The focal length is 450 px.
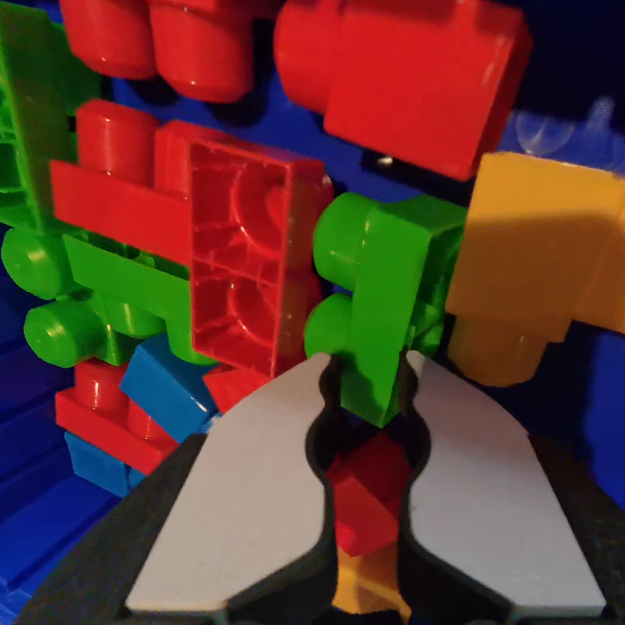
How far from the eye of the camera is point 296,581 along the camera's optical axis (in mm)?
62

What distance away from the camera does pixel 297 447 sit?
0.087m

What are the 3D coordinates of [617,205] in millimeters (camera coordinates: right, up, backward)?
(64, 22, -93)

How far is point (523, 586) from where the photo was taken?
2.16 inches

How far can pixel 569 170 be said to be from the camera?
9.6cm

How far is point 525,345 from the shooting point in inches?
4.49

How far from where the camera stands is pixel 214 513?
73 mm

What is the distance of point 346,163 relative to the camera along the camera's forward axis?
154 millimetres

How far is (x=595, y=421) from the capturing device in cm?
13.5

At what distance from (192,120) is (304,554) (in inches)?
6.06

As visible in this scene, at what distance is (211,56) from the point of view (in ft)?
0.459

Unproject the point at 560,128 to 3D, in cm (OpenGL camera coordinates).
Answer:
(6.6, 4.7, -12.2)

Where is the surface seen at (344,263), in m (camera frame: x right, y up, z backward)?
(0.010, 0.013, -0.134)

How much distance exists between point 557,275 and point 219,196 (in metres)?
0.097
